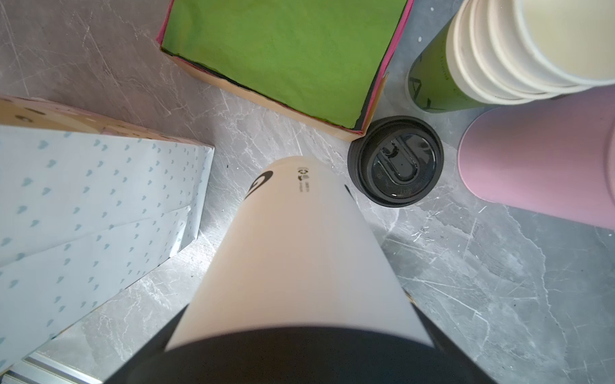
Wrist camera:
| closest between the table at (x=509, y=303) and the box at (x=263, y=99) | The box. |
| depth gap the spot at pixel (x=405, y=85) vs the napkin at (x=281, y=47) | 0.046m. |
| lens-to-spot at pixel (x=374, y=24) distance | 0.222m. |
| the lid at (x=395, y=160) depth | 0.226m. |
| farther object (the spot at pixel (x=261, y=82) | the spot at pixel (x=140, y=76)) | The spot at pixel (x=140, y=76). |
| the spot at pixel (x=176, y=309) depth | 0.295m. |
